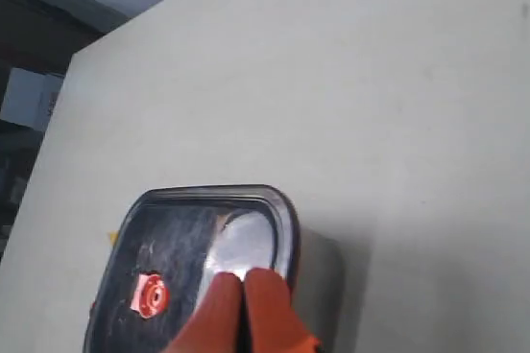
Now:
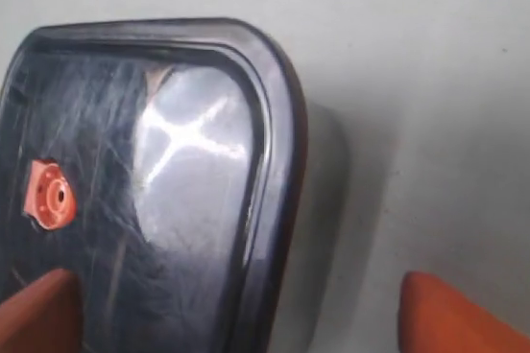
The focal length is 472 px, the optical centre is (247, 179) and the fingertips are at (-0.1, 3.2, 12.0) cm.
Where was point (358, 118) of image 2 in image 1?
[348, 244]
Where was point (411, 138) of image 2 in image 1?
[377, 255]
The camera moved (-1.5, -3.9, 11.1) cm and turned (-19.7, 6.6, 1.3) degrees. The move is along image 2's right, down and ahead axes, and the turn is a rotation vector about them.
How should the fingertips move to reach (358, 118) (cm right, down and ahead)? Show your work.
Same point in image 1: (348, 244)
Lens distortion: small
Corrected for the turn = (348, 244) rotated by (19.7, -6.6, -1.3) degrees = (292, 78)
Parallax in x = 292 − 358 = -66 px
Pixels from centre = 292 − 247 = 45 px
Depth = (focal length × move right − pixels from centre × move ahead) ÷ parallax = (472 × (-1.5) − 45 × 11.1) ÷ (-66) = (-708 − 499.5) ÷ (-66) = -1207.5 ÷ (-66) = 18.3 cm
Right of the camera = (x − centre x) × depth ÷ focal length = (358 − 247) × 18.3 ÷ 472 = 4.3 cm
Down from the camera = (y − centre y) × depth ÷ focal length = (118 − 179) × 18.3 ÷ 472 = -2.4 cm
Offset = (right, down, depth) − fingertips = (4.3, -2.4, 18.3) − (-0.1, 3.2, 12.0) = (4.4, -5.6, 6.3) cm
Between the fingers? no
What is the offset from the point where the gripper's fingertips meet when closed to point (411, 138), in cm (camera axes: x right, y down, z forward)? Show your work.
Same point in image 1: (377, 255)
Lens distortion: small
Corrected for the turn = (377, 255) rotated by (19.7, -6.6, -1.3) degrees = (320, 89)
Parallax in x = 320 − 411 = -91 px
Pixels from centre = 320 − 247 = 73 px
Depth = (focal length × move right − pixels from centre × move ahead) ÷ parallax = (472 × (-1.5) − 73 × 11.1) ÷ (-91) = (-708 − 810.3) ÷ (-91) = -1518.3 ÷ (-91) = 16.7 cm
Right of the camera = (x − centre x) × depth ÷ focal length = (411 − 247) × 16.7 ÷ 472 = 5.8 cm
Down from the camera = (y − centre y) × depth ÷ focal length = (138 − 179) × 16.7 ÷ 472 = -1.5 cm
Offset = (right, down, depth) − fingertips = (5.8, -1.5, 16.7) − (-0.1, 3.2, 12.0) = (5.9, -4.7, 4.7) cm
Between the fingers? no
